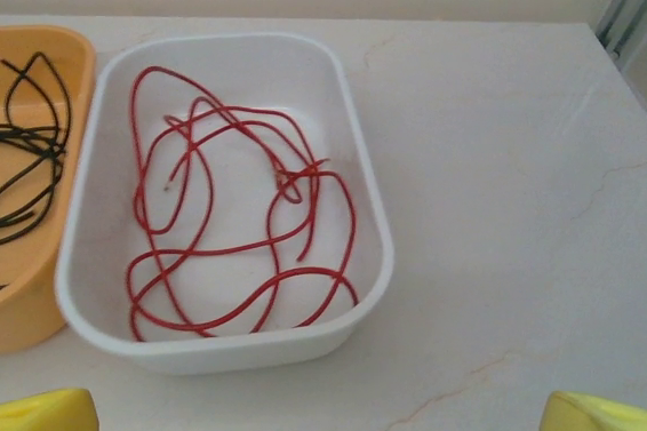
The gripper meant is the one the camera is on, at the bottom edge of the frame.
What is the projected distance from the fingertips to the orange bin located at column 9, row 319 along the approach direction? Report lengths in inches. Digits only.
4.3
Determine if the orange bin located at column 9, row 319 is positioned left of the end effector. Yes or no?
yes
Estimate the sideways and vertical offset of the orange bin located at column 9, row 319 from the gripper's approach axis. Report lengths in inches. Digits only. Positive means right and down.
(-5.9, 2.1)
